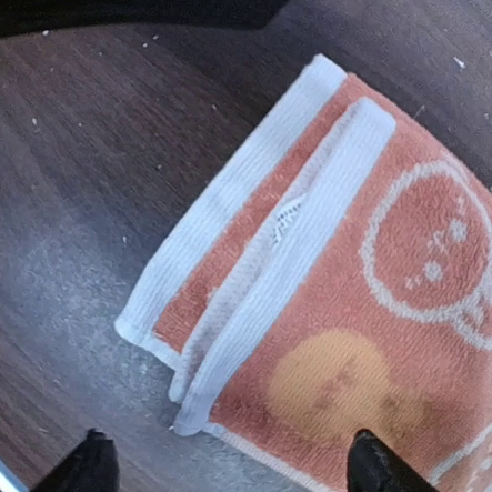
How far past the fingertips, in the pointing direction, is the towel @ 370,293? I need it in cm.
3.3 cm
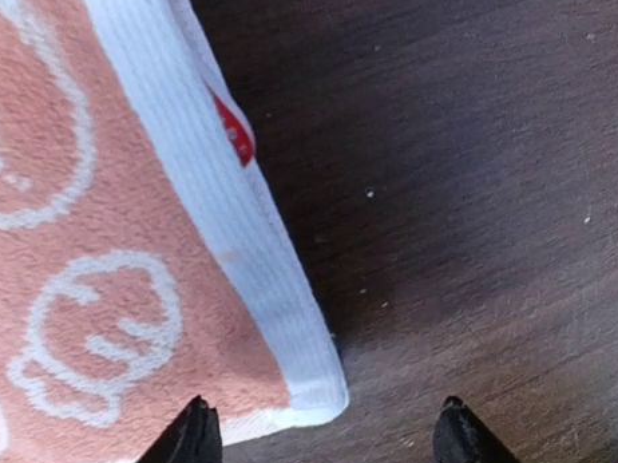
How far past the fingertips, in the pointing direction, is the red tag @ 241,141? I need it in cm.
2.2 cm
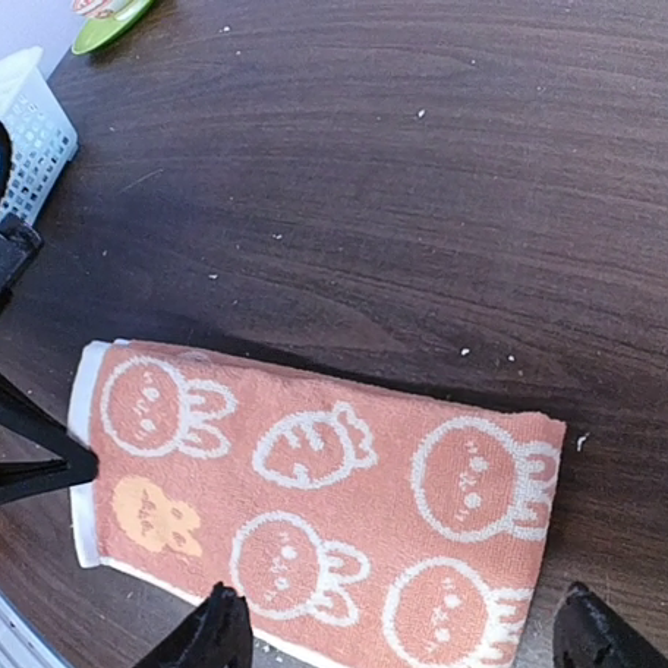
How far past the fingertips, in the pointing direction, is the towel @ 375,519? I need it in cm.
9.1 cm
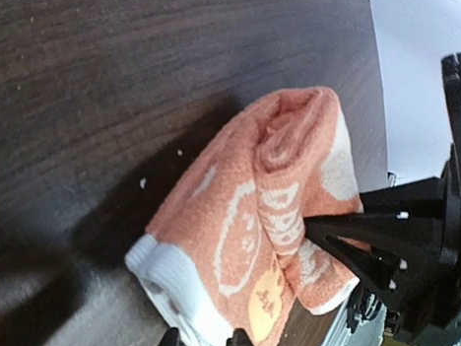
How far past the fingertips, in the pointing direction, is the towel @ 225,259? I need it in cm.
3.4 cm
